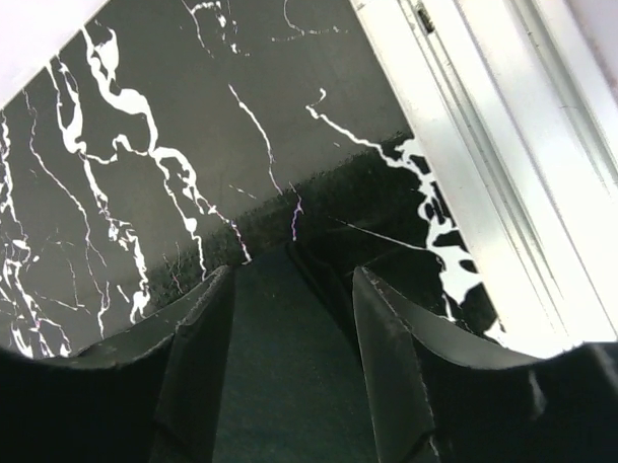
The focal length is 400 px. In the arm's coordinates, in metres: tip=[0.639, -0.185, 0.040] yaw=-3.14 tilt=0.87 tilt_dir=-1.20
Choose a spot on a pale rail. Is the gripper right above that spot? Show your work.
Pale rail: at (496, 129)
Spot straight below the gripper: (312, 266)
Gap right in the picture ≈ 0.069 m
Gap up in the picture ≈ 0.052 m
Picture right, in the arm's axes = (cos(yaw), sin(yaw)) = (cos(-3.14), sin(-3.14)) = (-1.000, -0.002)
Picture up, in the arm's axes = (-sin(yaw), cos(yaw)) = (0.002, -1.000)
Move = gap right × picture right + gap up × picture up = 0.069 × (-1.000, -0.002) + 0.052 × (0.002, -1.000) = (-0.069, -0.052) m
Goal = tip + move = (0.639, -0.185) + (-0.069, -0.052) = (0.570, -0.237) m
Length of the move = √((-0.069)² + (-0.052)²) = 0.086 m
Lined up (within 0.02 m)? 0.086 ≥ 0.02, so no
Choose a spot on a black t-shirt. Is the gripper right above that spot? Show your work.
Black t-shirt: at (273, 382)
Spot straight below the gripper: (312, 266)
Gap right in the picture ≈ -0.020 m
Gap up in the picture ≈ -0.055 m
Picture right, in the arm's axes = (cos(yaw), sin(yaw)) = (cos(-3.14), sin(-3.14)) = (-1.000, -0.002)
Picture up, in the arm's axes = (-sin(yaw), cos(yaw)) = (0.002, -1.000)
Move = gap right × picture right + gap up × picture up = -0.020 × (-1.000, -0.002) + (-0.055) × (0.002, -1.000) = (0.020, 0.055) m
Goal = tip + move = (0.639, -0.185) + (0.020, 0.055) = (0.659, -0.130) m
Length of the move = √(0.020² + 0.055²) = 0.059 m
Lined up (within 0.02 m)? 0.059 ≥ 0.02, so no
